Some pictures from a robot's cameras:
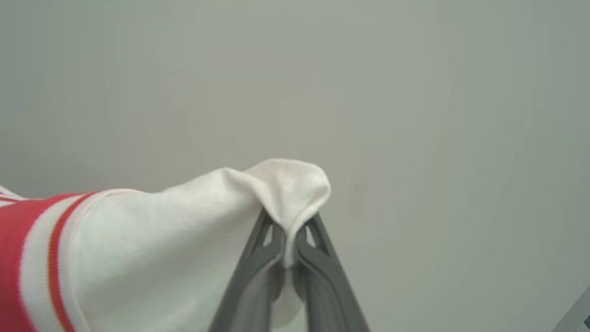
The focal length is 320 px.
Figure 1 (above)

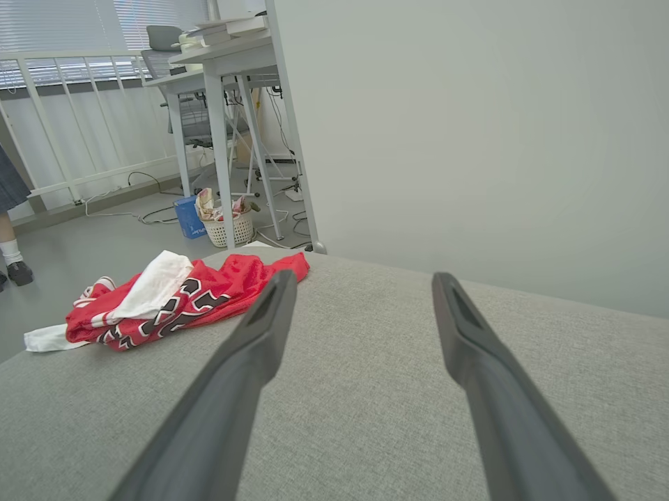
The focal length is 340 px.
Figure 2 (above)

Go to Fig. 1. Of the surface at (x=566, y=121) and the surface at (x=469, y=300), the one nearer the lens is the surface at (x=566, y=121).
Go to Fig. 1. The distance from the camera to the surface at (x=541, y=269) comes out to 15.4 in.
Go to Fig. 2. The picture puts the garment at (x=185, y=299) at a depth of 15.6 in.
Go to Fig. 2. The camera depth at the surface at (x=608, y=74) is 15.7 in.
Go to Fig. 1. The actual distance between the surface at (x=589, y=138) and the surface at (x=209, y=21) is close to 16.1 in.
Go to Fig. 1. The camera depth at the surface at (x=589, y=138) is 13.4 in.
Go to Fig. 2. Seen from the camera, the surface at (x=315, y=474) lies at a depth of 9.0 in.
